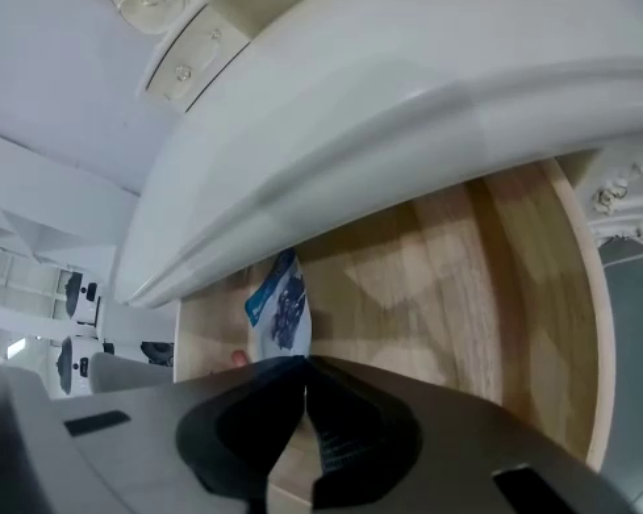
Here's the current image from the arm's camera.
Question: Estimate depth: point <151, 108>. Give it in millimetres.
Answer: around 328 millimetres

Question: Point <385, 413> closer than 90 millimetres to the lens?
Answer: yep

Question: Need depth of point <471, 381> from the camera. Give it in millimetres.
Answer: around 109 millimetres

